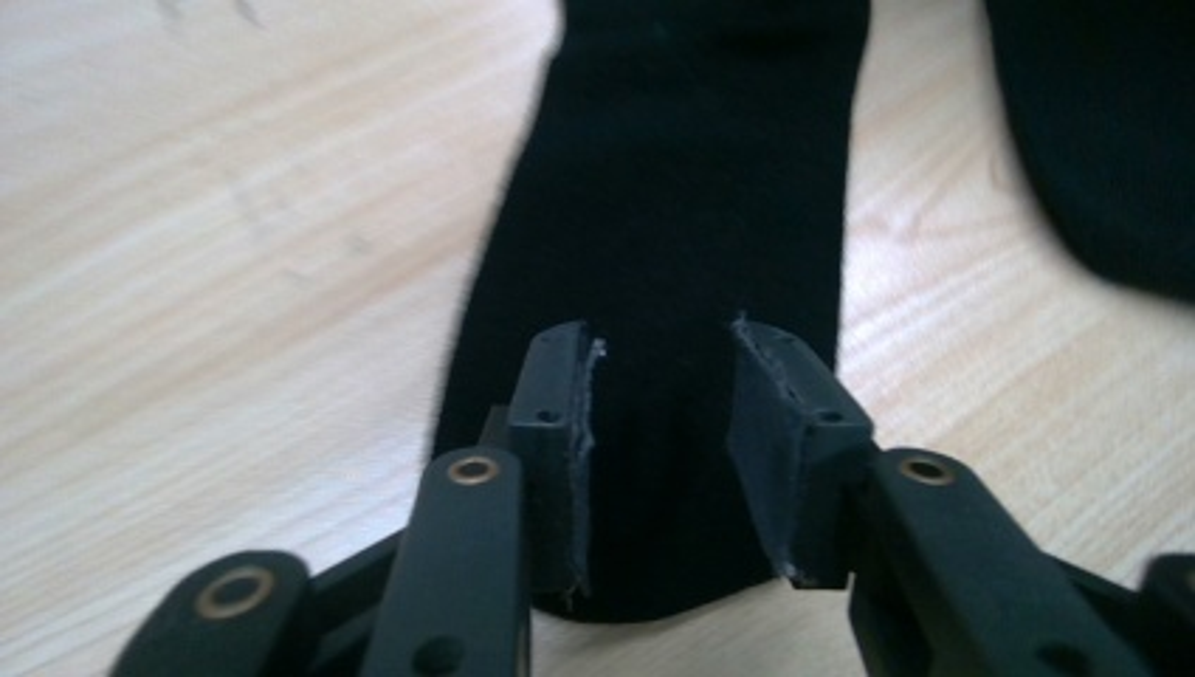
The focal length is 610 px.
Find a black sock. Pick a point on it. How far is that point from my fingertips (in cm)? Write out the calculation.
Where the fingertips would meet: at (653, 373), depth ≈ 11.2 cm
Black sock: at (669, 227), depth ≈ 13.5 cm
Ahead = object depth - fingertip depth = 13.5 - 11.2 = 2.3 cm
Right of the fingertips ≈ 0.6 cm
Down from the fingertips ≈ -3.1 cm
Total distance = sqrt(ahead^2 + right^2 + down^2) = sqrt(2.3^2 + 0.6^2 + (-3.1)^2) = 3.9 cm
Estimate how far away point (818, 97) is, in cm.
16.1
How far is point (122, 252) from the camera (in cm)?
14.1
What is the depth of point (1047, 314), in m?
0.137
